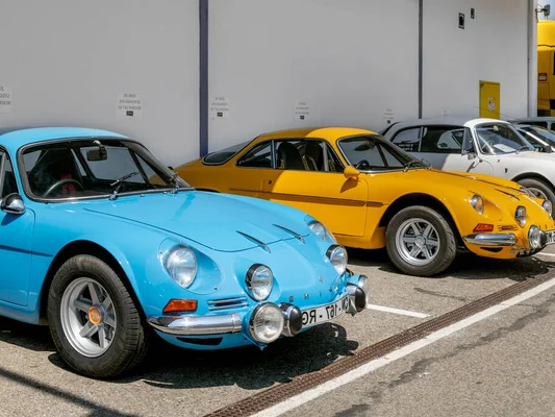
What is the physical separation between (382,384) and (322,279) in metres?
0.66

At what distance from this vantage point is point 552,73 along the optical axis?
17.9 meters

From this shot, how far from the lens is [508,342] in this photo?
455 cm

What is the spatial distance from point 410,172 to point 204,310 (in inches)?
159

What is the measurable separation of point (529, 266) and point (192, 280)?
4.54 meters

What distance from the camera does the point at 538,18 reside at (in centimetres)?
1985

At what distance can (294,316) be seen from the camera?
367 cm

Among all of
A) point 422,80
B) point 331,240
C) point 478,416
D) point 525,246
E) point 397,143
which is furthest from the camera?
point 422,80

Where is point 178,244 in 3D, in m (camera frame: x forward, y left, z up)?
(3.73, 0.52, -0.19)

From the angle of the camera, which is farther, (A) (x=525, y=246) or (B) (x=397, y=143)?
(B) (x=397, y=143)

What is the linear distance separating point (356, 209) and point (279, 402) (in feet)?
11.9

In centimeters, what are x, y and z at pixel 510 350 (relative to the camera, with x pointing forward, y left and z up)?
(438, -143, -87)

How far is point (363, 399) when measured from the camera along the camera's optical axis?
3596 mm

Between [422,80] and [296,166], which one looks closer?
[296,166]

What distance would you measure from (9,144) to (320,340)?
2.40 m

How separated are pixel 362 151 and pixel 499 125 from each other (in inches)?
141

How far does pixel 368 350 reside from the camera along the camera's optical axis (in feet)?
14.5

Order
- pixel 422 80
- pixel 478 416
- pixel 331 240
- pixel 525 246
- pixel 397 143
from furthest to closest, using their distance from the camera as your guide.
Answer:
pixel 422 80, pixel 397 143, pixel 525 246, pixel 331 240, pixel 478 416

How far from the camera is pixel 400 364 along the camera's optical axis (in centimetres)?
415

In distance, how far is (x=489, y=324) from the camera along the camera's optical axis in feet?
16.4

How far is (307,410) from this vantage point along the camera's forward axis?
3.45 m

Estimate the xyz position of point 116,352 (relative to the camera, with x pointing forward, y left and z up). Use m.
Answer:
(3.70, 0.83, -0.75)
